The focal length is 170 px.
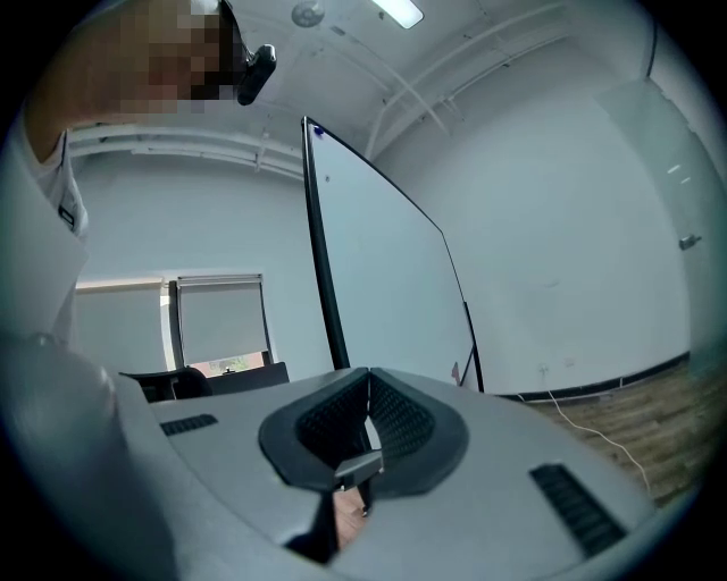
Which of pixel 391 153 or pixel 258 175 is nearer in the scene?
pixel 258 175

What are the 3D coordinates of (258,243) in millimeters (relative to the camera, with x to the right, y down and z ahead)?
(-974, -396, 1385)

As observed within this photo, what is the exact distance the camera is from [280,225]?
5.039 feet

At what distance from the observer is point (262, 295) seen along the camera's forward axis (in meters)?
1.361

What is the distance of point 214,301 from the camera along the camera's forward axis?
3.668 feet

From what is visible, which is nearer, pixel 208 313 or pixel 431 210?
pixel 208 313

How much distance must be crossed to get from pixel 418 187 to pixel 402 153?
0.606m

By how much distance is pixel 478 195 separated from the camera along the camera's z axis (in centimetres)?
137.1

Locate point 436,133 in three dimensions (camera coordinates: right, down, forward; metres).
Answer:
(0.838, -1.825, 1.541)

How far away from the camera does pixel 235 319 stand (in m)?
1.207

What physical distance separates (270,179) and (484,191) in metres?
2.175

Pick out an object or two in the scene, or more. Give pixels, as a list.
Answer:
- whiteboard [376,294]

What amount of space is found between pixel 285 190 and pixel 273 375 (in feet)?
5.866

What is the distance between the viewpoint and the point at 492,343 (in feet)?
4.561

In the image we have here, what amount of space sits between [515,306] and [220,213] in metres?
2.742

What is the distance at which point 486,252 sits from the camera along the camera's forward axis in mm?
1396

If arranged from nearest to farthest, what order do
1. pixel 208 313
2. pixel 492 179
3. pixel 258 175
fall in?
pixel 208 313 → pixel 492 179 → pixel 258 175

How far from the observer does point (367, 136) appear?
190.7 cm
